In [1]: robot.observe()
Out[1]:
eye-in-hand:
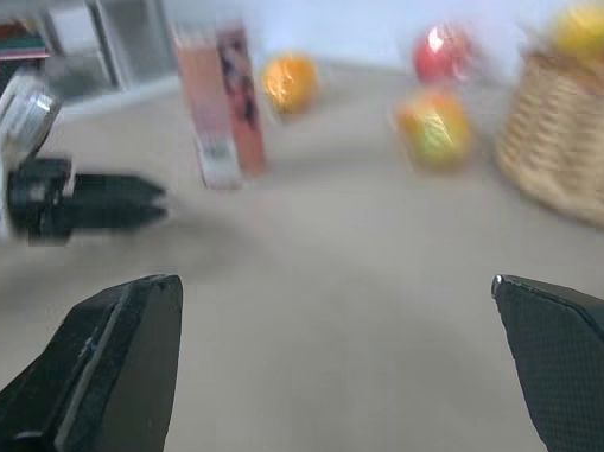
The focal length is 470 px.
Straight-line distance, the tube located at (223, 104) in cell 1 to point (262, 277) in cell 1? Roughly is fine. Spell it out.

Seventeen centimetres

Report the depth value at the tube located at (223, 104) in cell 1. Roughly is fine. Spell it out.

Forty-one centimetres

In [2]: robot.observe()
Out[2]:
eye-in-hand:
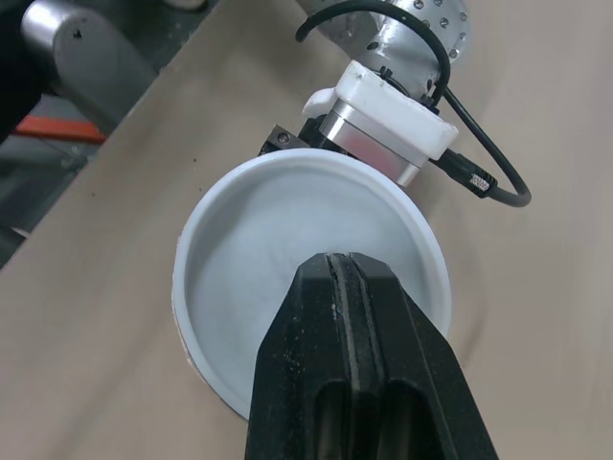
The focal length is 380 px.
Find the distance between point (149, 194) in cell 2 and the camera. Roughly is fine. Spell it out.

Twenty-two centimetres

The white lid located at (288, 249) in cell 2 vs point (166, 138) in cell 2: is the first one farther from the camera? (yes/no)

No

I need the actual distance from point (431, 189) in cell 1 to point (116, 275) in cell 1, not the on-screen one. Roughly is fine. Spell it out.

Twenty-seven centimetres

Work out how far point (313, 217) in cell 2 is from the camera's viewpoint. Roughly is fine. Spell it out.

Ten centimetres

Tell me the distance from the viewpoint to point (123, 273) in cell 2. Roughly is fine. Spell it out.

Twenty-one centimetres

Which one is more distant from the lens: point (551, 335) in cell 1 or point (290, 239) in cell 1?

Point (290, 239) in cell 1

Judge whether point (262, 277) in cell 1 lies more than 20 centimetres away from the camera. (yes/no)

Yes

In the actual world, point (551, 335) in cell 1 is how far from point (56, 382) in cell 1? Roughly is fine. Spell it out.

Eight centimetres

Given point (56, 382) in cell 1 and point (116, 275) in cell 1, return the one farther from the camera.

Point (116, 275) in cell 1

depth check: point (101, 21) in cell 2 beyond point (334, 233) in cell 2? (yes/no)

Yes

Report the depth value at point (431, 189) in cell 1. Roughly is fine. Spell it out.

Forty-one centimetres

